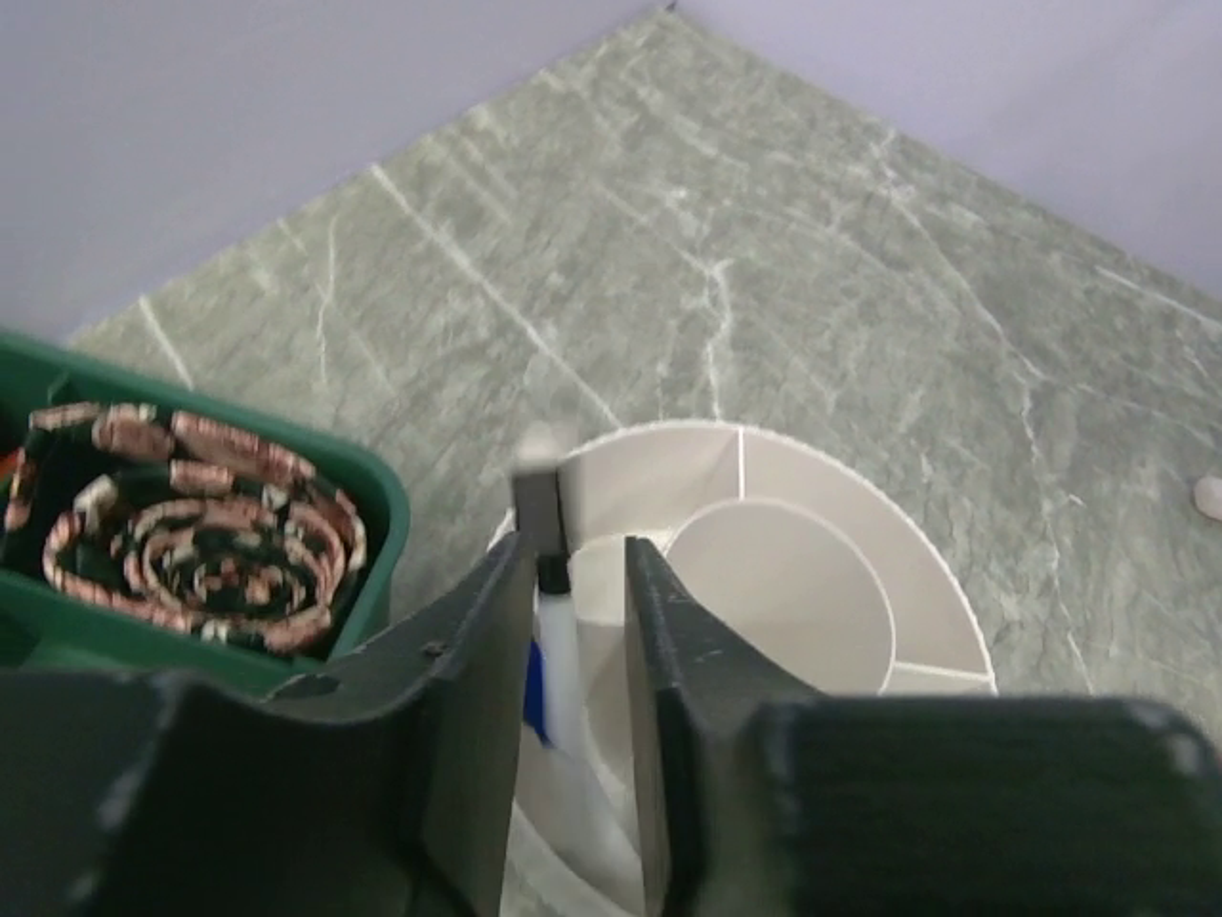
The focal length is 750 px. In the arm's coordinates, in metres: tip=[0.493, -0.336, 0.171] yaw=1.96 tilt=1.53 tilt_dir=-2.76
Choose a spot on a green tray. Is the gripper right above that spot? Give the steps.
Green tray: at (48, 629)
Where the gripper would land: (554, 642)
Gap right in the picture ≈ -0.158 m
Gap up in the picture ≈ 0.023 m
Picture right, in the arm's axes = (cos(yaw), sin(yaw)) = (cos(1.96), sin(1.96)) = (-0.379, 0.925)
Picture up, in the arm's axes = (-sin(yaw), cos(yaw)) = (-0.925, -0.379)
Move = gap right × picture right + gap up × picture up = -0.158 × (-0.379, 0.925) + 0.023 × (-0.925, -0.379) = (0.039, -0.155) m
Goal = tip + move = (0.493, -0.336) + (0.039, -0.155) = (0.532, -0.491) m
Length of the move = √(0.039² + (-0.155)²) = 0.160 m
Lined up (within 0.02 m)? 0.160 ≥ 0.02, so no
